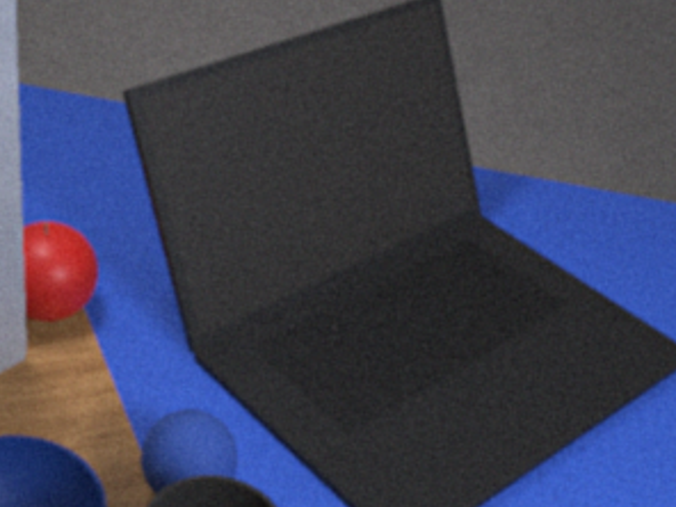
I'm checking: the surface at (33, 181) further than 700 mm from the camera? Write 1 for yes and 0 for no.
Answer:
1
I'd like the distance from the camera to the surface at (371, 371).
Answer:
~889 mm
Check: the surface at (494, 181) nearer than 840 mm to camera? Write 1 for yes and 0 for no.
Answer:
0
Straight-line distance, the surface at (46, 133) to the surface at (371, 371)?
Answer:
~449 mm
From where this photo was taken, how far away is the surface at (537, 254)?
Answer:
~1047 mm
